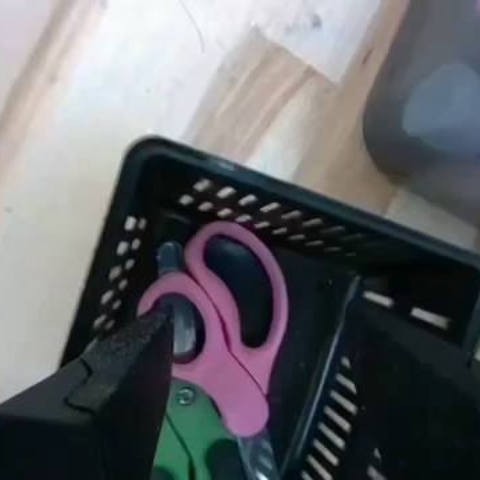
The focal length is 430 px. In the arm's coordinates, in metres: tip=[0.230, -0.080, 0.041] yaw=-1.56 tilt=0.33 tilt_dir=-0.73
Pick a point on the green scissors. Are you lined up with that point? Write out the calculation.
Green scissors: pixel (198, 454)
Where the gripper would land: (227, 291)
Offset right in the image ≈ -0.010 m
Offset up in the image ≈ -0.059 m
Image right, in the arm's axes = (cos(yaw), sin(yaw)) = (cos(-1.56), sin(-1.56)) = (0.011, -1.000)
Image up, in the arm's axes = (-sin(yaw), cos(yaw)) = (1.000, 0.011)
Move = offset right * image right + offset up * image up = -0.010 * (0.011, -1.000) + (-0.059) * (1.000, 0.011) = (-0.059, 0.009) m
Target = tip + move = (0.230, -0.080) + (-0.059, 0.009) = (0.171, -0.071) m
Distance to move = sqrt((-0.059)^2 + 0.009^2) = 0.060 m
Lined up (within 0.02 m)? 0.060 >= 0.02, so no
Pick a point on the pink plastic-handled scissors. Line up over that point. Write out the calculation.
Pink plastic-handled scissors: pixel (231, 367)
Where the gripper would land: (227, 291)
Offset right in the image ≈ 0.001 m
Offset up in the image ≈ -0.026 m
Image right, in the arm's axes = (cos(yaw), sin(yaw)) = (cos(-1.56), sin(-1.56)) = (0.011, -1.000)
Image up, in the arm's axes = (-sin(yaw), cos(yaw)) = (1.000, 0.011)
Move = offset right * image right + offset up * image up = 0.001 * (0.011, -1.000) + (-0.026) * (1.000, 0.011) = (-0.026, -0.001) m
Target = tip + move = (0.230, -0.080) + (-0.026, -0.001) = (0.204, -0.081) m
Distance to move = sqrt((-0.026)^2 + (-0.001)^2) = 0.026 m
Lined up before moving (within 0.02 m)? 0.026 >= 0.02, so no
